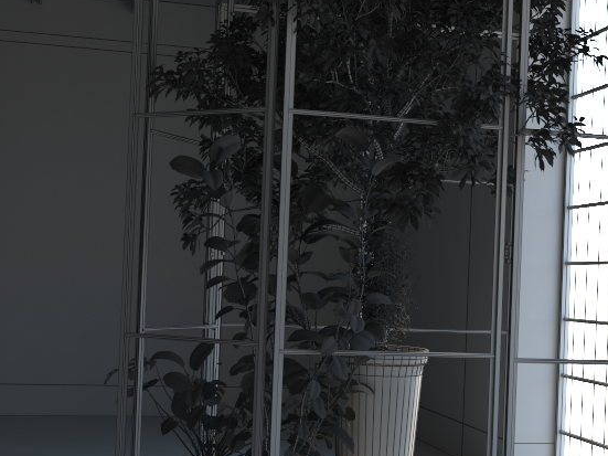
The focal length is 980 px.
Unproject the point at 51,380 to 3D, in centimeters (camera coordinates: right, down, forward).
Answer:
(-257, 155, 992)

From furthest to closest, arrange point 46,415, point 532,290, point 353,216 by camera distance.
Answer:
point 46,415 > point 532,290 > point 353,216

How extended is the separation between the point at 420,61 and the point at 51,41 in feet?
19.2

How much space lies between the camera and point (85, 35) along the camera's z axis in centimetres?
1016

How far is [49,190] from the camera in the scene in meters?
10.0

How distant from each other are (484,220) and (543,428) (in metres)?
1.76

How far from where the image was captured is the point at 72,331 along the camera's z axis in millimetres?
9989

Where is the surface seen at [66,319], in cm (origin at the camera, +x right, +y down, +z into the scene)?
(-242, 94, 999)

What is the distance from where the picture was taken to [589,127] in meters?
7.15

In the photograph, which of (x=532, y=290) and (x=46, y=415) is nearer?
(x=532, y=290)

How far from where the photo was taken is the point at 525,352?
730cm

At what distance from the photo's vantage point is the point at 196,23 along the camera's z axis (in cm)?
1042

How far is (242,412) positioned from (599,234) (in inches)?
129

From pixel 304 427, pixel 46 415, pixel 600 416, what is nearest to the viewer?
pixel 304 427

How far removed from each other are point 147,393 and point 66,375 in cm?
84

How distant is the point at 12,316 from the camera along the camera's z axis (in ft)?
32.4

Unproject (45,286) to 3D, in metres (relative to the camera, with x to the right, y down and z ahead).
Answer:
(-2.62, 0.60, 9.96)

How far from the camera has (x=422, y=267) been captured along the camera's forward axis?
9.43 meters

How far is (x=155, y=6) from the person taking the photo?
215 inches

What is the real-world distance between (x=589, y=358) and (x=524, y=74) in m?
2.86

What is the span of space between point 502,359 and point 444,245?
1.64 metres

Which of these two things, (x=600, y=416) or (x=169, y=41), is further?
(x=169, y=41)
